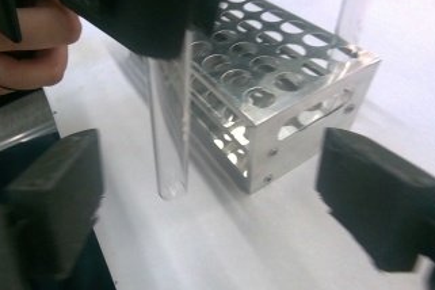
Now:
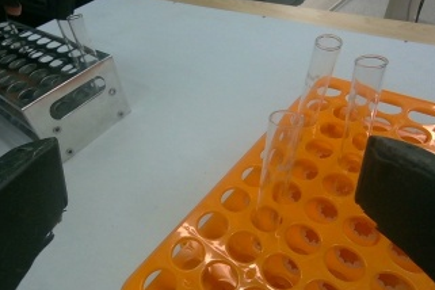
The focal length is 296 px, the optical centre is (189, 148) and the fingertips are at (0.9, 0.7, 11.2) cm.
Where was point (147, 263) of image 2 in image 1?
out of view
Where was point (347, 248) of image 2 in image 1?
out of view
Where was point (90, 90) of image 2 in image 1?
[328, 105]
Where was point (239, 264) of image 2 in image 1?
out of view
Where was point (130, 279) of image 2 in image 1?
out of view
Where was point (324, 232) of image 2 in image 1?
out of view
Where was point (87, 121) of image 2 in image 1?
[305, 143]
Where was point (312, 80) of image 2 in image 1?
out of view
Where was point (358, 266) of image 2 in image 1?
out of view
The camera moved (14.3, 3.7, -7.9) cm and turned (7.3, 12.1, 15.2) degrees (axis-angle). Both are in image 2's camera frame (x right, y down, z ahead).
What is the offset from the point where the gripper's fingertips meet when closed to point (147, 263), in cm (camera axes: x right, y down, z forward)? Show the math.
Same point in image 1: out of view, so can't triangulate
Depth ≈ 16.3 cm
Right of the camera = (x - centre x) × depth / focal length = (147 - 189) × 16.3 / 296 = -2.3 cm
Down from the camera = (y - centre y) × depth / focal length = (263 - 148) × 16.3 / 296 = 6.3 cm
Offset = (right, down, depth) - fingertips = (-2.3, 6.3, 16.3) - (0.9, 0.7, 11.2) = (-3.2, 5.6, 5.1) cm
If I closed now, would that point be between the fingertips? no
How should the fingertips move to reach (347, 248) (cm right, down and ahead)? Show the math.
Same point in image 1: out of view, so can't triangulate
Depth ≈ 15.3 cm
Right of the camera = (x - centre x) × depth / focal length = (347 - 189) × 15.3 / 296 = 8.2 cm
Down from the camera = (y - centre y) × depth / focal length = (248 - 148) × 15.3 / 296 = 5.2 cm
Offset = (right, down, depth) - fingertips = (8.2, 5.2, 15.3) - (0.9, 0.7, 11.2) = (7.3, 4.5, 4.1) cm
If I closed now, would that point be between the fingertips? no
